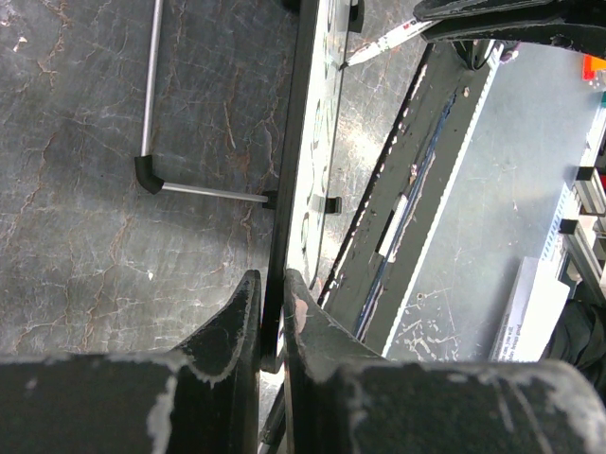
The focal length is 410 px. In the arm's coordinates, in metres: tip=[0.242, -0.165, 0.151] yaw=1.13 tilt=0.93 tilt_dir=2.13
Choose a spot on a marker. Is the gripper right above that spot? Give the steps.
Marker: at (411, 28)
Spot straight below the gripper: (141, 233)
Error right in the picture: about 0.144 m
Error up in the picture: about 0.128 m
Picture right, in the arm's axes = (cos(yaw), sin(yaw)) = (cos(1.13), sin(1.13)) = (0.427, 0.904)
Picture up, in the arm's axes = (-sin(yaw), cos(yaw)) = (-0.904, 0.427)
Move = error right * picture right + error up * picture up = 0.144 * (0.427, 0.904) + 0.128 * (-0.904, 0.427) = (-0.054, 0.185) m
New position = tip + move = (0.242, -0.165) + (-0.054, 0.185) = (0.188, 0.020) m
Distance to move = sqrt((-0.054)^2 + 0.185^2) = 0.193 m
Lined up (within 0.02 m)? 0.193 >= 0.02, so no
